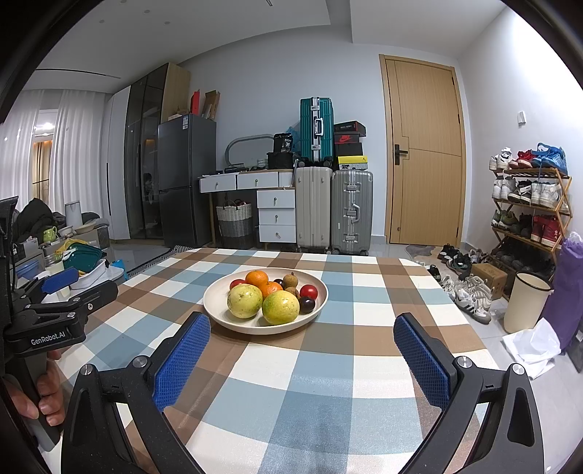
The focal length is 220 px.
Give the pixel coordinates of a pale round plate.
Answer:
(218, 313)

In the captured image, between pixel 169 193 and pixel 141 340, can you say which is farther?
pixel 169 193

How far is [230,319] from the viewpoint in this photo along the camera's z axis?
30.8 cm

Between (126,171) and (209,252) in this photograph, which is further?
(126,171)

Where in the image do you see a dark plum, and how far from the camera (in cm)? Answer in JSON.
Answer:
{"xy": [307, 304], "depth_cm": 32.9}

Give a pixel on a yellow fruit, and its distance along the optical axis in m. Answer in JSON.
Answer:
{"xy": [245, 301], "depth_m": 0.297}

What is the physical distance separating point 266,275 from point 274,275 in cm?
3.9

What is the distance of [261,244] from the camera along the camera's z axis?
2.23 meters

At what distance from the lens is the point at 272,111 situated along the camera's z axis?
6.953ft

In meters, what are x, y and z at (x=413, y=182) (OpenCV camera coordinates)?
(1.186, -0.744, 2.097)

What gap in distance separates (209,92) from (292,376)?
3.07 metres

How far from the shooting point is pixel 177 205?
7.017ft

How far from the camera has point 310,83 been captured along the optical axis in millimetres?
1954

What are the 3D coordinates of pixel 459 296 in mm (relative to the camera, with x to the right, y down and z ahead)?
(908, 252, 1045)

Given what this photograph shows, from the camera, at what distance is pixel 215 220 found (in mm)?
2274

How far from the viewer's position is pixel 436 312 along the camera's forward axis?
31.6 centimetres

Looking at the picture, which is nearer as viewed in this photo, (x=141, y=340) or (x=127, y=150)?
(x=141, y=340)

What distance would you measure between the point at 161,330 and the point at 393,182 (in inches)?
93.04

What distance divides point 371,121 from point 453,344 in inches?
93.22

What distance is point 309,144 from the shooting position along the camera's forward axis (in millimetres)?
1806
